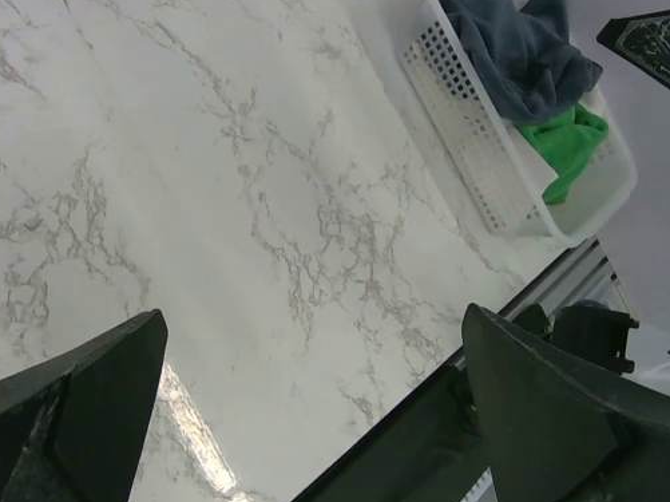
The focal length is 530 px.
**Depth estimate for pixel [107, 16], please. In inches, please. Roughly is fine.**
Somewhere near 18 inches.

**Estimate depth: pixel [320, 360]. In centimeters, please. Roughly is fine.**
Around 50 centimeters.

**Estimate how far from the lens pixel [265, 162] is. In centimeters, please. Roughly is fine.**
Roughly 52 centimeters from the viewpoint.

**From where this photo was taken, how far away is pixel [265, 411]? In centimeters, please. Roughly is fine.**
Pixel [265, 411] sits about 46 centimeters away.

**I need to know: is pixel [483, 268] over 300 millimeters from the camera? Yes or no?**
Yes

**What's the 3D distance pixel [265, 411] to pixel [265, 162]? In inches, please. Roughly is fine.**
~9 inches

